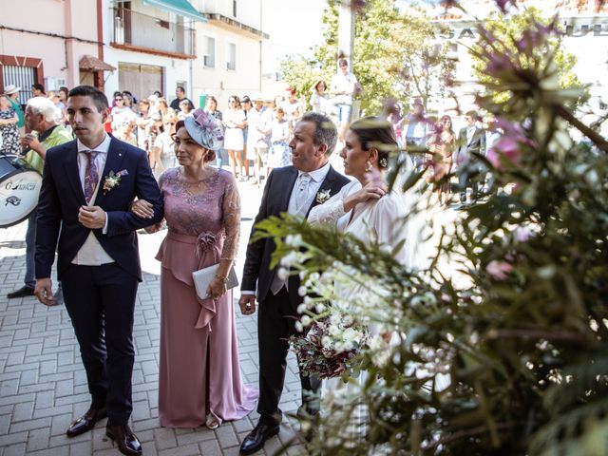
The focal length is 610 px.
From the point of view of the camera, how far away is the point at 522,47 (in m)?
0.93

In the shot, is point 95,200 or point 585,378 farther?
point 95,200

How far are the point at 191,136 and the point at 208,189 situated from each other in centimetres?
35

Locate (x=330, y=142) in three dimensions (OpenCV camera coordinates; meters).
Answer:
(0.16, -0.51, 3.67)

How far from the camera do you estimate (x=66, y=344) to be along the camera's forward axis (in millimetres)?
5512

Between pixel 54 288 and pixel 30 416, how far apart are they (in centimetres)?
309

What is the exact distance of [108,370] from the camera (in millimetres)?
3850

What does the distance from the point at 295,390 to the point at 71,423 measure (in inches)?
63.3

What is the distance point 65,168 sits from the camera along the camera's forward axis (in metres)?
3.68

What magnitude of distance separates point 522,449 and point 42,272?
352 cm

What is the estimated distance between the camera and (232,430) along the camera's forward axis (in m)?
4.11

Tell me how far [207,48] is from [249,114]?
18.5 m

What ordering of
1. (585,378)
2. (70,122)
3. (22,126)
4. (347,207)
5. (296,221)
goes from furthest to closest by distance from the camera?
(22,126)
(70,122)
(347,207)
(296,221)
(585,378)

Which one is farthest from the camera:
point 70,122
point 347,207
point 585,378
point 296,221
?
point 70,122

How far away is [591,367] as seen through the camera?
2.62ft

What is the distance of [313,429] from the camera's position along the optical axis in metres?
1.10

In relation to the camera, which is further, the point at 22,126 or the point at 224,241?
the point at 22,126

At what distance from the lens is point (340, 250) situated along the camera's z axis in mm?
1053

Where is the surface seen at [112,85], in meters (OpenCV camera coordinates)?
(-7.62, -5.69, 24.27)

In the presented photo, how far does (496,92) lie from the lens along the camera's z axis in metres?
1.05

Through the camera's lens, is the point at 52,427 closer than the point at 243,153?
Yes

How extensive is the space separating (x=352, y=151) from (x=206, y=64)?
30846 millimetres

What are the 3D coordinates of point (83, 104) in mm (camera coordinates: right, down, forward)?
(-1330, -741, 3670)
